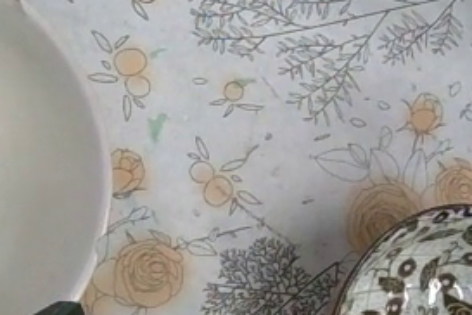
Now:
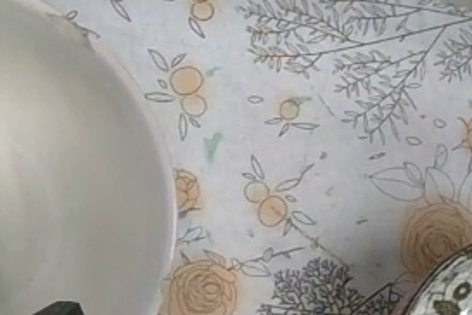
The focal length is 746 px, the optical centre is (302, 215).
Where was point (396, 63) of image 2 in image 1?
[340, 46]
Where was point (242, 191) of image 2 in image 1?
[188, 171]
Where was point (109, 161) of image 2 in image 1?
[45, 129]
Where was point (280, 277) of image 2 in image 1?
[227, 257]
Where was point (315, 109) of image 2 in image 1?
[260, 91]
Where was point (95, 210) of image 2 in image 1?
[33, 179]
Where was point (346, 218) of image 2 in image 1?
[292, 198]
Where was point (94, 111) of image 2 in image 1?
[29, 78]
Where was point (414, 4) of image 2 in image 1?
out of view
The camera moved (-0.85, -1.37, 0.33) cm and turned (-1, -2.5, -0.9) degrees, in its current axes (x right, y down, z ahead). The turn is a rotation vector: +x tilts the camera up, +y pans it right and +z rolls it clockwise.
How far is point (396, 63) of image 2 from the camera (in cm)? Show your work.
Match in image 1: (340, 46)
Lens distortion: small
Corrected for the turn = (340, 46) rotated by (1, 2.5, 0.9) degrees = (376, 33)
Parallax in y = 33 - 63 = -30 px
Pixels from centre = 33 - 215 = -182 px
Depth = (focal length × move down - pixels from centre × move ahead) / parallax = (746 × (-1.37) - (-182) × 0.33) / (-30) = (-1022.02 - (-60.06)) / (-30) = -961.96 / (-30) = 32.1 cm
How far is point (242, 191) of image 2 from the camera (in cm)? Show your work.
Match in image 1: (188, 171)
Lens distortion: small
Corrected for the turn = (188, 171) rotated by (1, 2.5, 0.9) degrees = (222, 157)
Parallax in y = 157 - 191 = -34 px
Pixels from centre = 157 - 215 = -58 px
Depth = (focal length × move down - pixels from centre × move ahead) / parallax = (746 × (-1.37) - (-58) × 0.33) / (-34) = (-1022.02 - (-19.14)) / (-34) = -1002.88 / (-34) = 29.5 cm
